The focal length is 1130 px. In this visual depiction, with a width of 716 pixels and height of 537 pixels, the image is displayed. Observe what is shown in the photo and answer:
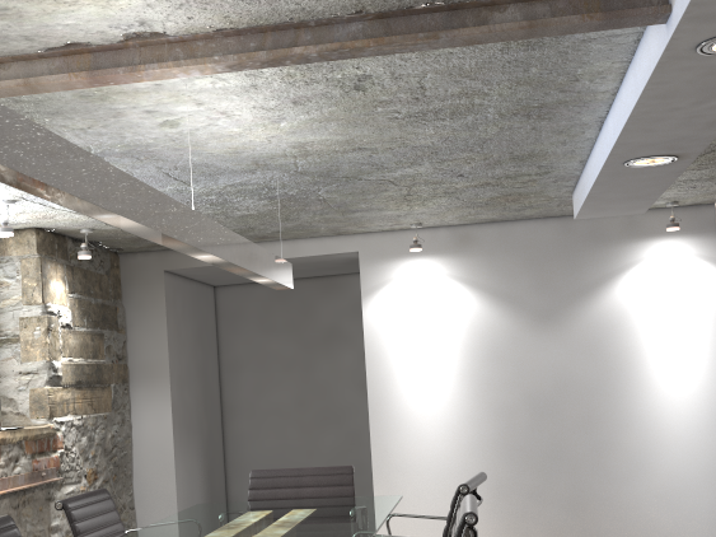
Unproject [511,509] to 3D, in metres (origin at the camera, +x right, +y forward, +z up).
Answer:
(0.95, 6.97, -1.49)

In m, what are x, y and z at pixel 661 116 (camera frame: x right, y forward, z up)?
(0.99, 3.81, 0.49)

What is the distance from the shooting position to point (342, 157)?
4.78 meters

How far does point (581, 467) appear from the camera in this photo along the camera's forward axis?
695cm

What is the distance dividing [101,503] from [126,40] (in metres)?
2.06

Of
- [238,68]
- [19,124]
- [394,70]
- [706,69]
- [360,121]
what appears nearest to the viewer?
[19,124]

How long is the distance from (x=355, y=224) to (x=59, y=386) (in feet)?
6.57

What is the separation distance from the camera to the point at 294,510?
4.41 m

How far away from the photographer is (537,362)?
23.1 ft

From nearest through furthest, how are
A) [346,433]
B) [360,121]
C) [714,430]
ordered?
[360,121], [714,430], [346,433]

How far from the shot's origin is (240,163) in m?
4.76

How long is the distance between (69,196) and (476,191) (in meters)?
3.78

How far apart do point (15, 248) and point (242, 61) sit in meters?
3.47

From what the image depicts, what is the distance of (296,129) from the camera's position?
4.22 meters

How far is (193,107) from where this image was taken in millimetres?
3778

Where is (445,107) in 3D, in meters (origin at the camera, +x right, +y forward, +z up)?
(0.31, 4.05, 0.56)

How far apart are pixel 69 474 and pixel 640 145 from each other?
11.8 feet

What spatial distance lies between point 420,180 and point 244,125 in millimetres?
1548

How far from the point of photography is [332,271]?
8.36 m

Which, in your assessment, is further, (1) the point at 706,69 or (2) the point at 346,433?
(2) the point at 346,433

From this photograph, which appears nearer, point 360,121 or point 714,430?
point 360,121

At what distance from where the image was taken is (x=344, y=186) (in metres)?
5.49
